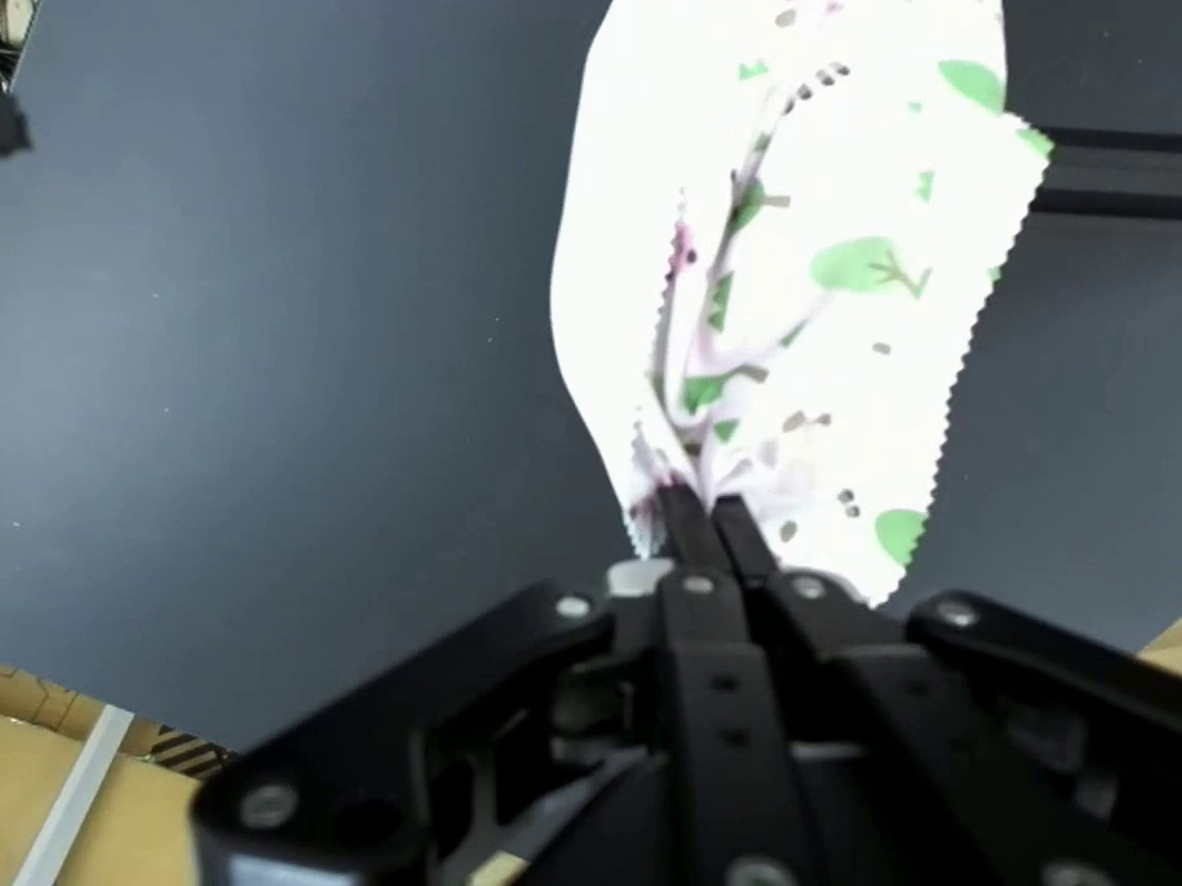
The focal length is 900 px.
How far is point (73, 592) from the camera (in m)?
0.512
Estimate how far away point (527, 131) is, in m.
0.406
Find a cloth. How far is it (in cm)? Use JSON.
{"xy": [807, 164], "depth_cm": 15.8}
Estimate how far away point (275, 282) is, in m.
0.433
